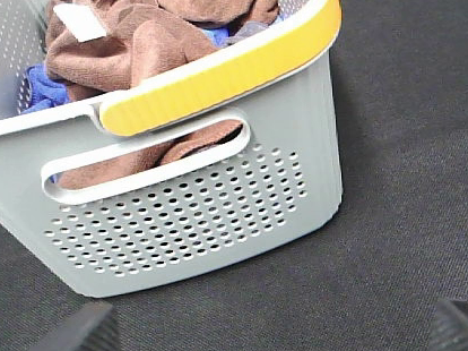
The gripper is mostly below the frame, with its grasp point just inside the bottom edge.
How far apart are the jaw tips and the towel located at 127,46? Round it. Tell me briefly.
roughly 37 centimeters

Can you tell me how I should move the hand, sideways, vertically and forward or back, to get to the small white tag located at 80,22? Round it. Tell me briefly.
Looks like 13 centimeters left, 5 centimeters up and 31 centimeters forward.

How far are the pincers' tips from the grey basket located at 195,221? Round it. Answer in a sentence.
It's 26 centimeters.

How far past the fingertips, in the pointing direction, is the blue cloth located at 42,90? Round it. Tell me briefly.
About 39 centimeters along the axis.

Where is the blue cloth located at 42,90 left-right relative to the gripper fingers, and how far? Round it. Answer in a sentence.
It comes to 20 centimeters left.

